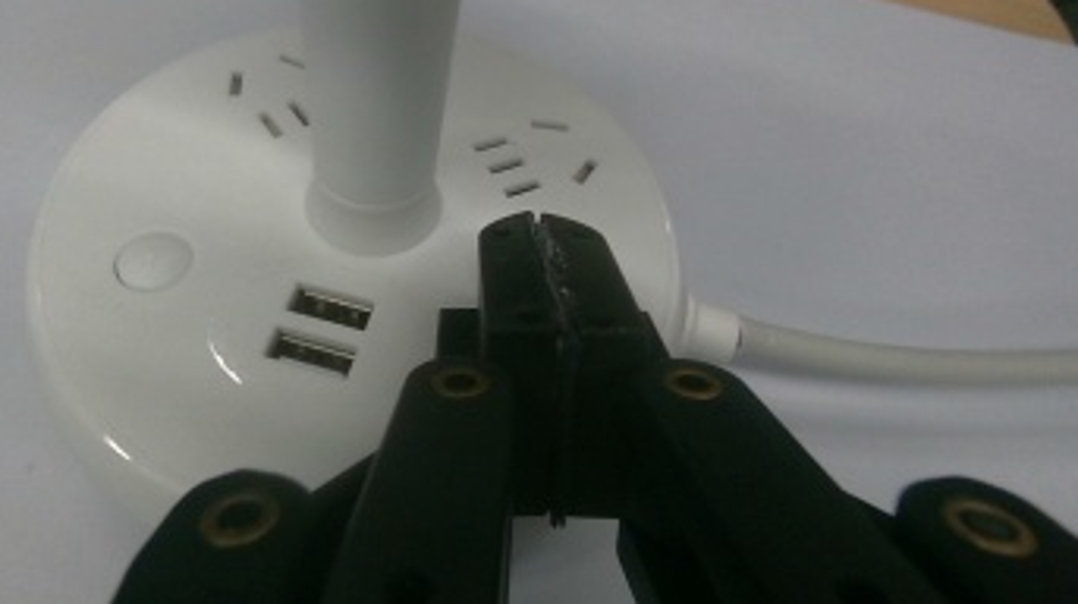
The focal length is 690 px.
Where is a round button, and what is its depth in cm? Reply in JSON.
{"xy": [152, 259], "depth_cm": 11.3}
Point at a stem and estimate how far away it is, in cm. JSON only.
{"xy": [375, 39], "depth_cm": 8.8}
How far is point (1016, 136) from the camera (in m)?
0.216
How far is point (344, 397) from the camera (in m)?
0.102
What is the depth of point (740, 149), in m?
0.195
